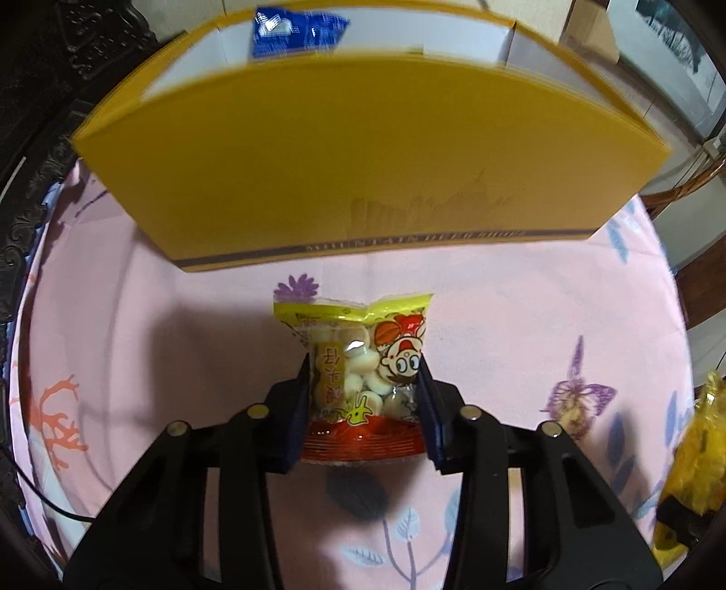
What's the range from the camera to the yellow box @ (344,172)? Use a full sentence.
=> The distance between the lens and the yellow box @ (344,172) is 10 centimeters.
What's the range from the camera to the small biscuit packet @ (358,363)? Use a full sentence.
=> The distance between the lens and the small biscuit packet @ (358,363) is 10 centimeters.
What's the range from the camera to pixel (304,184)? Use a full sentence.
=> The distance between the lens and pixel (304,184) is 11 centimeters.
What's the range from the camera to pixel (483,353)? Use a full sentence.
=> The distance between the lens and pixel (483,353) is 15 centimeters.
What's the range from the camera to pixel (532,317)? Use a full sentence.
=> The distance between the lens and pixel (532,317) is 16 centimeters.
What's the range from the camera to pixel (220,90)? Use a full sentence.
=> The distance between the lens and pixel (220,90) is 6 centimeters.
